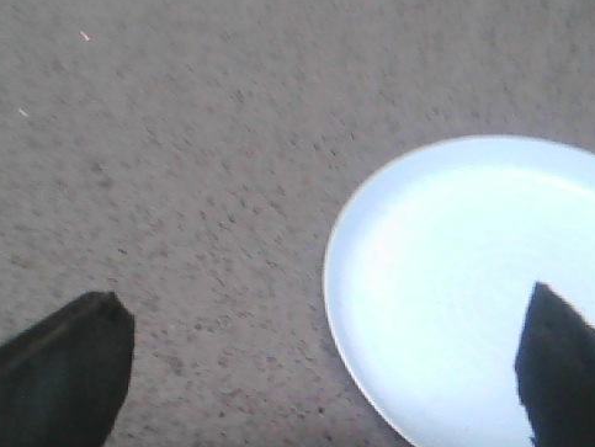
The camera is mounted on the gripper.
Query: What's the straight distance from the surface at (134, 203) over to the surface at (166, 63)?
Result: 12.1 cm
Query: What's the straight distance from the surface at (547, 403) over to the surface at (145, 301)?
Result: 21.9 cm
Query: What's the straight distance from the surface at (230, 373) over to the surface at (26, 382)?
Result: 18.5 cm
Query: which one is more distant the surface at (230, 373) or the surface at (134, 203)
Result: the surface at (134, 203)
